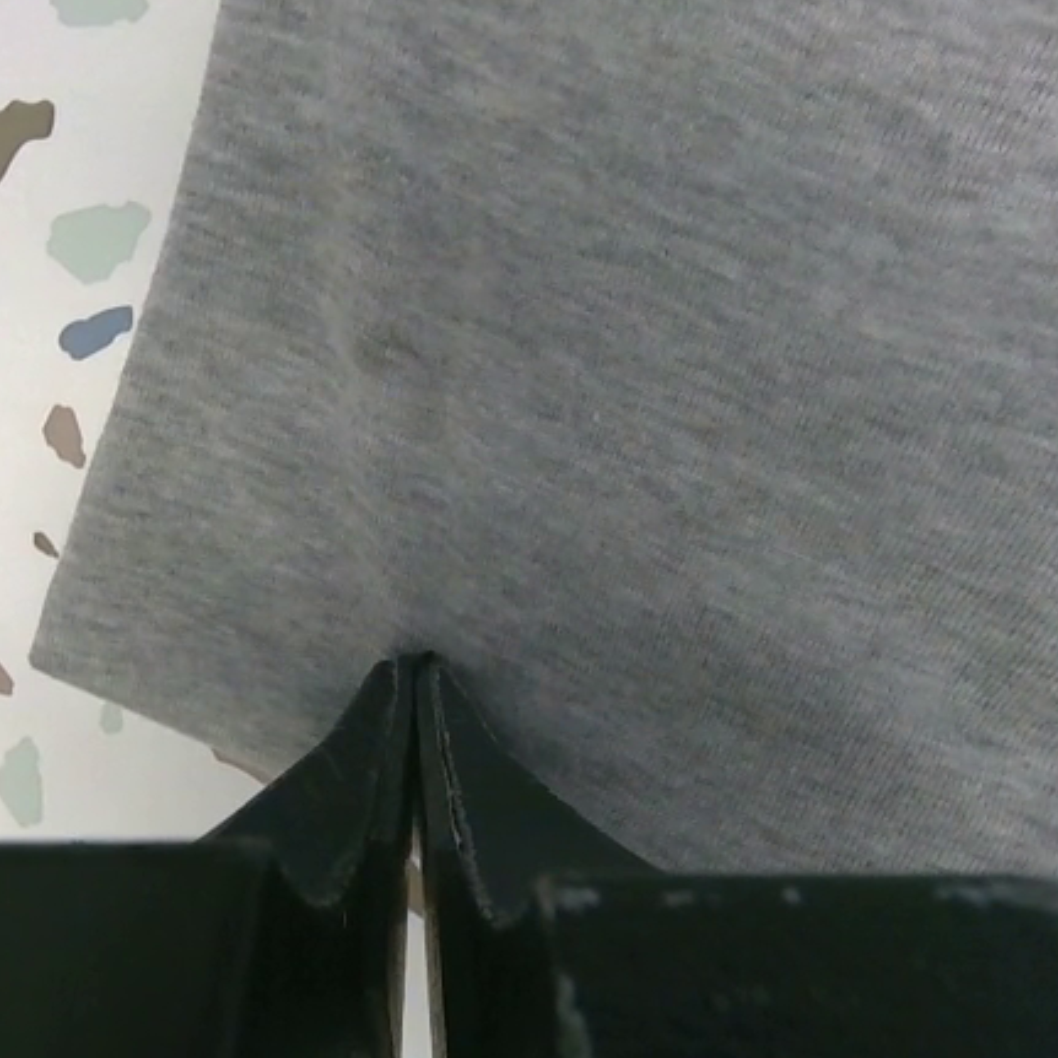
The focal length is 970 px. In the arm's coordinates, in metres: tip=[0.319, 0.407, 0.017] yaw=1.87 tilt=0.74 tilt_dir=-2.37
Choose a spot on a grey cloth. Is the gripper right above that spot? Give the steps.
Grey cloth: pixel (678, 347)
Where the gripper would land: (421, 678)
Error right in the image ≈ 0.037 m
Error up in the image ≈ 0.050 m
Image right, in the arm's axes = (cos(yaw), sin(yaw)) = (cos(1.87), sin(1.87)) = (-0.295, 0.956)
Image up, in the arm's axes = (-sin(yaw), cos(yaw)) = (-0.956, -0.295)
Move = error right × image right + error up × image up = 0.037 × (-0.295, 0.956) + 0.050 × (-0.956, -0.295) = (-0.059, 0.021) m
Goal = tip + move = (0.319, 0.407) + (-0.059, 0.021) = (0.260, 0.428) m
Distance to move = √((-0.059)² + 0.021²) = 0.063 m
Lined up (within 0.02 m)? 0.063 ≥ 0.02, so no
